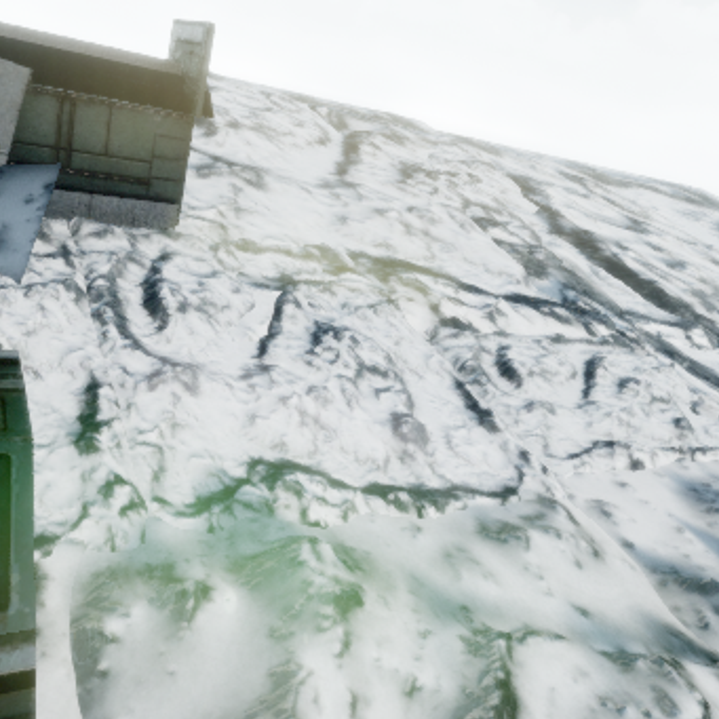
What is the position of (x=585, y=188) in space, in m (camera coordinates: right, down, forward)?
(10.86, -8.38, 33.16)

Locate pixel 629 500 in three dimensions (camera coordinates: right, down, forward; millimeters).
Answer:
(4263, 2216, 11151)

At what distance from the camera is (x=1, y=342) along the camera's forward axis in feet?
30.0

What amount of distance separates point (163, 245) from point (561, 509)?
8.99 metres

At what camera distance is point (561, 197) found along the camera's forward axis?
2960 centimetres

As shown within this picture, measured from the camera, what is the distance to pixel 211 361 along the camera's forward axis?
35.0 ft

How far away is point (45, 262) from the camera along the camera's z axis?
1129 cm

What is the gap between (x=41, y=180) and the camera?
12202 millimetres

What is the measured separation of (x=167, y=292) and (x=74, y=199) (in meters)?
3.40

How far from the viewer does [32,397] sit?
28.3 feet

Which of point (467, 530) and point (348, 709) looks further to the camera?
point (467, 530)

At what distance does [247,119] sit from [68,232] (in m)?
12.9

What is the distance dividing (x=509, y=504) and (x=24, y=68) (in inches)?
439

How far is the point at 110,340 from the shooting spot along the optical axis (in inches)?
398

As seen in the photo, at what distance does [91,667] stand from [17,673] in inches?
147

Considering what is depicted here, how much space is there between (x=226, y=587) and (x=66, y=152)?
9.66m

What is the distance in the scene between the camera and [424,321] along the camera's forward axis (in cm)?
1436

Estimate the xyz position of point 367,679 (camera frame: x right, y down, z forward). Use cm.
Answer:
(6, 288, 626)

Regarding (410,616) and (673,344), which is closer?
(410,616)

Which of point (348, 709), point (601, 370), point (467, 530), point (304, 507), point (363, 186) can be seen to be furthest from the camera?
point (363, 186)

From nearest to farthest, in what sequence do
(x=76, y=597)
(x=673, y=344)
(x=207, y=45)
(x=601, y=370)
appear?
(x=76, y=597) → (x=207, y=45) → (x=601, y=370) → (x=673, y=344)

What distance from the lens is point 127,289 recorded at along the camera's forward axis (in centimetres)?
1164

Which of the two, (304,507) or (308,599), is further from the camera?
(304,507)
